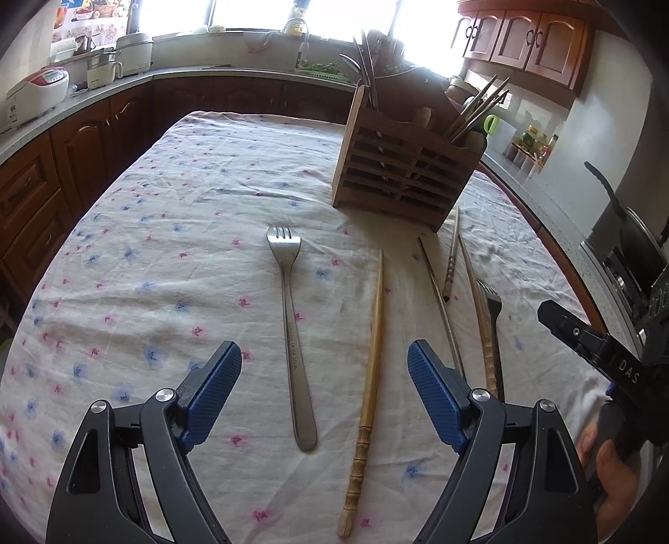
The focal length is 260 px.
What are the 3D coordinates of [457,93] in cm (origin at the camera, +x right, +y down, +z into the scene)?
(84.3, -113.0, 114.6)

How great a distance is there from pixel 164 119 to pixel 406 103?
53.30 inches

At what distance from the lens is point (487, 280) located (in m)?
0.263

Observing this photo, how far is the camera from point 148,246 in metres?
0.184

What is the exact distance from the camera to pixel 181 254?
0.616 feet

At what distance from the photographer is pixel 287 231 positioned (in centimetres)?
23.7

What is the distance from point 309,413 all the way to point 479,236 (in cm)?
34.1

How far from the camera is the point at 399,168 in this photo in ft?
0.806

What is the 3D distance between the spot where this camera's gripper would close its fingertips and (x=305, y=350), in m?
0.035

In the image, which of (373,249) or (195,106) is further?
(195,106)

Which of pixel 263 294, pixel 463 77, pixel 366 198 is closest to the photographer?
pixel 263 294

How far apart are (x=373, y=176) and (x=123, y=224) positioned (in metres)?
0.260

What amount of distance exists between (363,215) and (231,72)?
116.1 cm

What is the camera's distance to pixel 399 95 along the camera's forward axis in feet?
0.762

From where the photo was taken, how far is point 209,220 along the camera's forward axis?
0.725 ft

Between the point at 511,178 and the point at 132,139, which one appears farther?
the point at 132,139

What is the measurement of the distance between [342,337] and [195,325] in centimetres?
10.0

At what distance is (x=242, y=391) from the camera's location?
0.440ft

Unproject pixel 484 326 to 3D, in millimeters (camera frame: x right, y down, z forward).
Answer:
(154, 49, 206)

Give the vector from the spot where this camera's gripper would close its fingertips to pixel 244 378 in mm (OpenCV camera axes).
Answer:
(-46, 26, 9)

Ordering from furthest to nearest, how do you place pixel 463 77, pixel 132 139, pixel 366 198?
pixel 463 77, pixel 132 139, pixel 366 198

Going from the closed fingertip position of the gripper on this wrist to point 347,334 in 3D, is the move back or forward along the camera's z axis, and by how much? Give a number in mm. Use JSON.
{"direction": "forward", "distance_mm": 46}

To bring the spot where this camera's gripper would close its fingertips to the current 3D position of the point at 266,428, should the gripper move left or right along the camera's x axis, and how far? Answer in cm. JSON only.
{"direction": "left", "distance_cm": 3.0}

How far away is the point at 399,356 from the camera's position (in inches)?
6.82

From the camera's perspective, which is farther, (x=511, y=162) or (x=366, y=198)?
(x=511, y=162)

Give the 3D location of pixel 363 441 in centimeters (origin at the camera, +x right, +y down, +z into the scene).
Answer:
(2.4, 9.7, 12.7)

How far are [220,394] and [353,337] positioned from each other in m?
0.108
